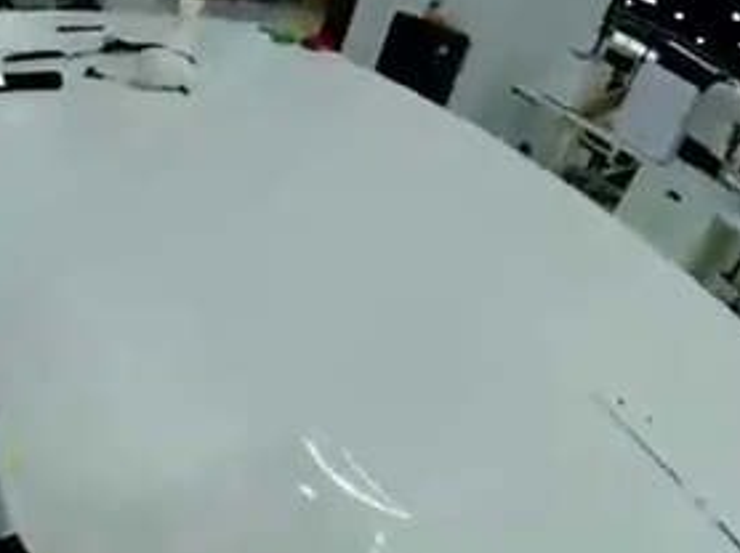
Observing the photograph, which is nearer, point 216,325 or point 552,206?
point 216,325

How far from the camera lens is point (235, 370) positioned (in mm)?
368

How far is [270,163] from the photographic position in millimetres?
677

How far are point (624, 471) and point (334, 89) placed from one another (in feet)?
3.039

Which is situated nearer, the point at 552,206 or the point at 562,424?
the point at 562,424

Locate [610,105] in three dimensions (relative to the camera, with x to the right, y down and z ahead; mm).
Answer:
(1093, -797, 2314)

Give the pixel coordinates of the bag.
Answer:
(339, 474)

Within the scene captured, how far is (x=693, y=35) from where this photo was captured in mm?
4615

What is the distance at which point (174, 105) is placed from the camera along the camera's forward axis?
0.759 metres

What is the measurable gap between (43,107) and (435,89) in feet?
6.321

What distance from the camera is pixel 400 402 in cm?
39.5

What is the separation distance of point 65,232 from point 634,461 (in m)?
0.528

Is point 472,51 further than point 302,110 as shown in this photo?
Yes

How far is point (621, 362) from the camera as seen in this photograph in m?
0.563

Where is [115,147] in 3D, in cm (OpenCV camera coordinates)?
(-28.9, -15.5, 59.1)

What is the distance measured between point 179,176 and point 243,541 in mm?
422

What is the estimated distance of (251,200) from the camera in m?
0.581

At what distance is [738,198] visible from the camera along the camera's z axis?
2.196 meters
